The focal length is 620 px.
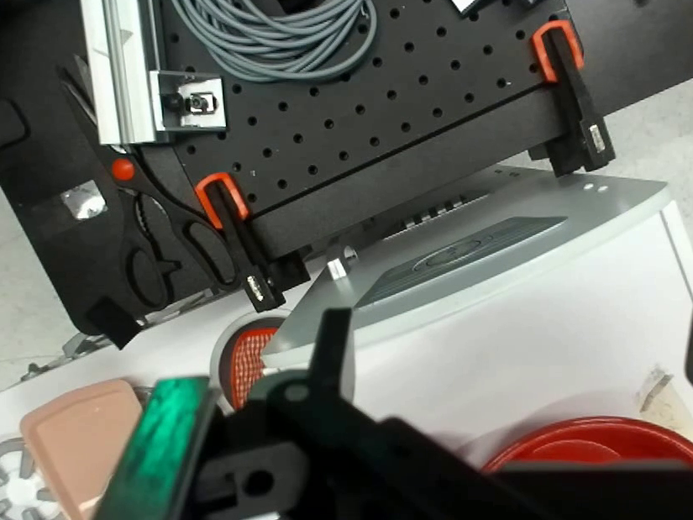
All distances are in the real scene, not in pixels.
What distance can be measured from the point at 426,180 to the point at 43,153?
0.963ft

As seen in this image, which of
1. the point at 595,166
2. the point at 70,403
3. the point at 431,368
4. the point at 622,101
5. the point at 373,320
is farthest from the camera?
the point at 70,403

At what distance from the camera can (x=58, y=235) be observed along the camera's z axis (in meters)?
0.510

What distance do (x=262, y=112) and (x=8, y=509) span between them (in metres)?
0.682

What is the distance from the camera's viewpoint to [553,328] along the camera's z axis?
0.350m

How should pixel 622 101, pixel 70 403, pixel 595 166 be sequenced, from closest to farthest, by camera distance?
pixel 595 166 < pixel 622 101 < pixel 70 403

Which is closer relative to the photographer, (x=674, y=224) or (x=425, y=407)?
(x=674, y=224)

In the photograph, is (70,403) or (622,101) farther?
(70,403)

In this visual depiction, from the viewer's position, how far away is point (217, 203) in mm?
461

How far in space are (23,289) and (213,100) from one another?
1018mm

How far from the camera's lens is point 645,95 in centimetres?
44.0

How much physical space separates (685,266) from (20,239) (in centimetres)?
125.7

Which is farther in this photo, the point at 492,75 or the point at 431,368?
the point at 492,75

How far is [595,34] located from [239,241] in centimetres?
30.1

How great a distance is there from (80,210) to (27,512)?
530mm

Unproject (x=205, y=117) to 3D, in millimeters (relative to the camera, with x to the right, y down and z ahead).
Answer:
(-100, -103, 457)

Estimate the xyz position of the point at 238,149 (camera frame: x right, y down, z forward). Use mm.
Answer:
(-79, -82, 469)

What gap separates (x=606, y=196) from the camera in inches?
14.31

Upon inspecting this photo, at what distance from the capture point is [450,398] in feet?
1.191

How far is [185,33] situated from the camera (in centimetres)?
45.6

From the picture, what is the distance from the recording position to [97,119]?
0.437 metres

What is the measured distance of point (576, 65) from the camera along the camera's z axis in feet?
1.353

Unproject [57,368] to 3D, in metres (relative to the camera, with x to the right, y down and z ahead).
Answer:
(-0.359, 0.137, 0.817)
